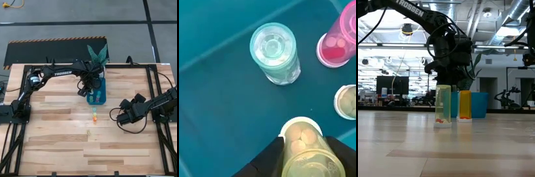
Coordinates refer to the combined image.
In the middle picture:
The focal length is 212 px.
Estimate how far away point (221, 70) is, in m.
0.160
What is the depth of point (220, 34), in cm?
15.0
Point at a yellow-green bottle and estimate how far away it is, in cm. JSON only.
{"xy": [312, 171], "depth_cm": 7.5}
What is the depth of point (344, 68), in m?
0.161
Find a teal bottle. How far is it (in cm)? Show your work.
Location: (274, 51)
Endpoints: (253, 58), (297, 50)
Size in the image = √((297 - 253)² + (58 - 50)²) = 45 px
Physical size ≈ 2.1 cm
Depth = focal length · physical size / size in the image = 212 · 2.1 / 45 = 9.9 cm
